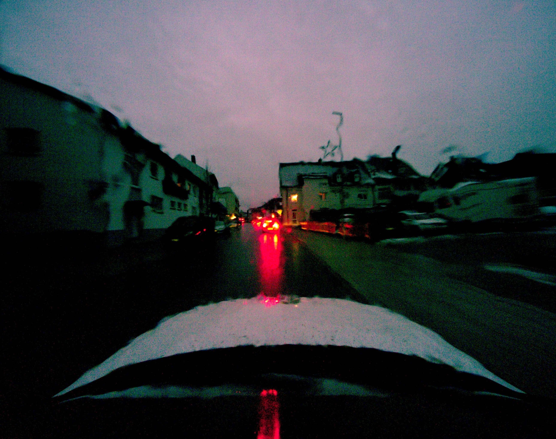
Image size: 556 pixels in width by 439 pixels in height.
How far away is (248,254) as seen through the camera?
345 inches

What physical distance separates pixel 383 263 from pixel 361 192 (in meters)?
31.6

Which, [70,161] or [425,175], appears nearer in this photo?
[70,161]

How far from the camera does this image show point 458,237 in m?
10.4

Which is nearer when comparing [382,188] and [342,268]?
[342,268]

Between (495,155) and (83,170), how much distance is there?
691 inches

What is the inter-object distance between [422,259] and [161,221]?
1912cm

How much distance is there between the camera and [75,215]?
439 inches

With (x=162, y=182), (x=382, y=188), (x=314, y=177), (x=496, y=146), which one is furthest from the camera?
(x=382, y=188)

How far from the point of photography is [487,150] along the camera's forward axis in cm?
581

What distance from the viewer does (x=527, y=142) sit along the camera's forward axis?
5.27m

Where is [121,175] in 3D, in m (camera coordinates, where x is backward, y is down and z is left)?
(-11.42, -2.31, 8.79)

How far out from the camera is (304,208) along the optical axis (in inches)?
1362

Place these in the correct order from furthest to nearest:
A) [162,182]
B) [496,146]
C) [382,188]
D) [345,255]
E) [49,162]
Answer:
[382,188] → [162,182] → [49,162] → [345,255] → [496,146]

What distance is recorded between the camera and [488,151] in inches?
229

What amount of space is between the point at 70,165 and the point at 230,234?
28079 millimetres

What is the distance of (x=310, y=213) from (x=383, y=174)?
62.3 feet

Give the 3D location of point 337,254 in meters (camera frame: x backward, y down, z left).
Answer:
(-8.26, 1.40, -2.19)

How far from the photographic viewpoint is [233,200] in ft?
242

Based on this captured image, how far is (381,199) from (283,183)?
58.2 ft

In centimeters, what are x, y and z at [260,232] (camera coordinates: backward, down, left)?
(-2328, 157, 245)

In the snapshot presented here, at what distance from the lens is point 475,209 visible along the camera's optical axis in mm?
12464

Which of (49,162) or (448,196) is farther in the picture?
(448,196)
